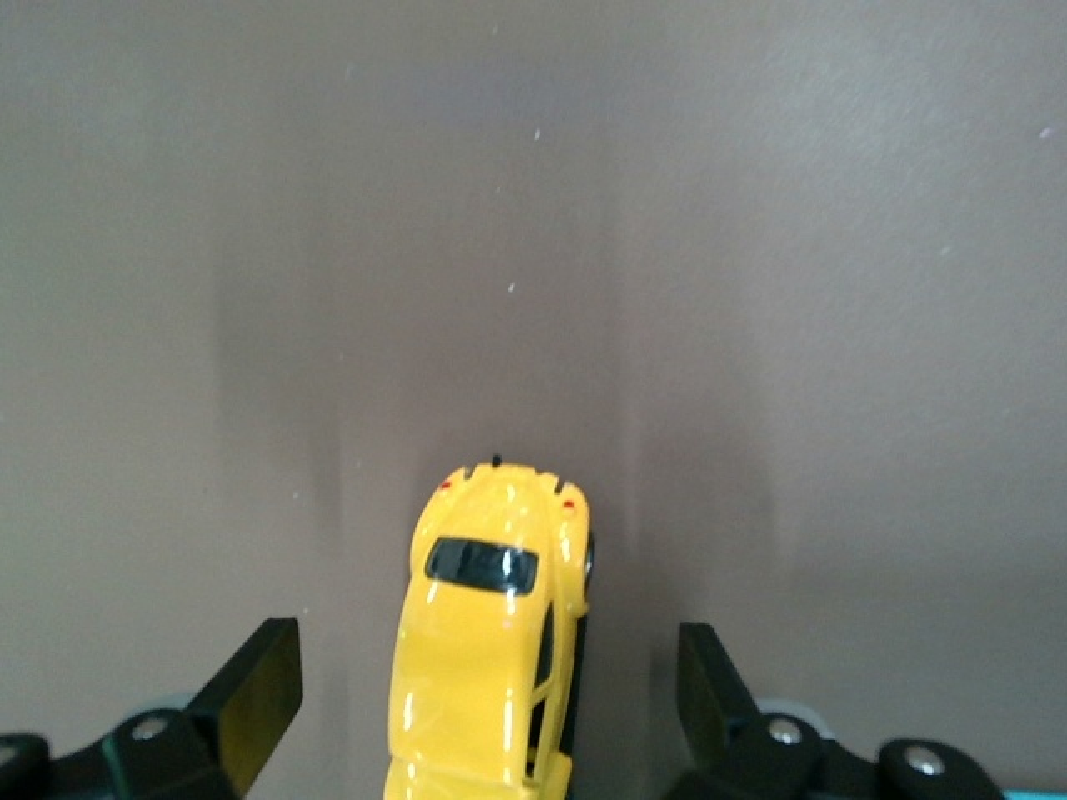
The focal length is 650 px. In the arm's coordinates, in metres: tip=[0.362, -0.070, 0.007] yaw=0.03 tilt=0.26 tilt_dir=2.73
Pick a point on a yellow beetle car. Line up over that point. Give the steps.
Yellow beetle car: pixel (484, 695)
Spot straight below the gripper: (495, 637)
Error right in the picture ≈ 0.004 m
Error up in the picture ≈ -0.004 m
Picture right, in the arm's axes = (cos(yaw), sin(yaw)) = (cos(0.03), sin(0.03)) = (1.000, 0.030)
Picture up, in the arm's axes = (-sin(yaw), cos(yaw)) = (-0.030, 1.000)
Move = error right × picture right + error up × picture up = 0.004 × (1.000, 0.030) + (-0.004) × (-0.030, 1.000) = (0.004, -0.004) m
Target = tip + move = (0.362, -0.070) + (0.004, -0.004) = (0.366, -0.074) m
Length of the move = √(0.004² + (-0.004)²) = 0.006 m
Lined up before the move (within 0.02 m)? 0.006 < 0.02, so yes
